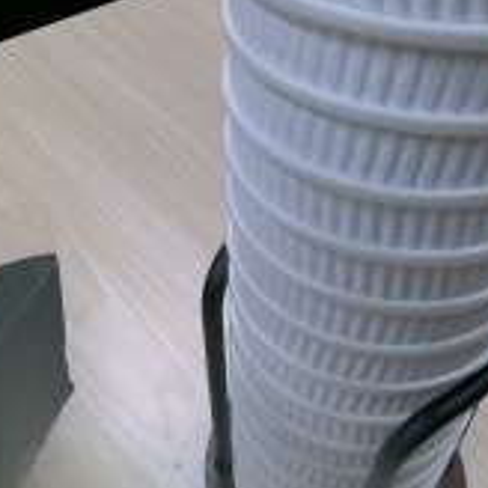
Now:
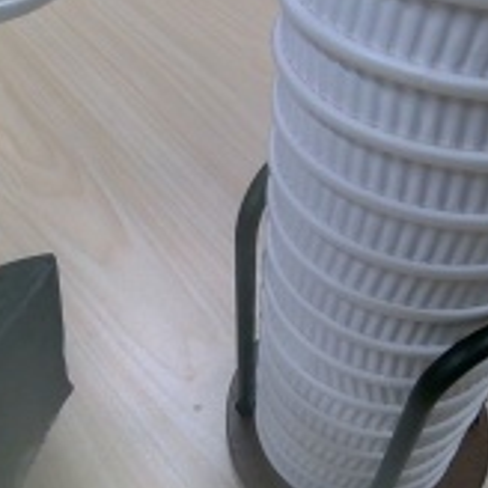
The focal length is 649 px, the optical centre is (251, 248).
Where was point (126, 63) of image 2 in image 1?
[97, 117]
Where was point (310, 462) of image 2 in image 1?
out of view
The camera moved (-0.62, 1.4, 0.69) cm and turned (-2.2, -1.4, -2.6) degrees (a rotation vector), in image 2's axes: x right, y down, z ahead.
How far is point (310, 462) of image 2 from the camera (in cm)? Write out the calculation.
Same point in image 1: out of view, so can't triangulate
Depth by eye ≈ 22.1 cm
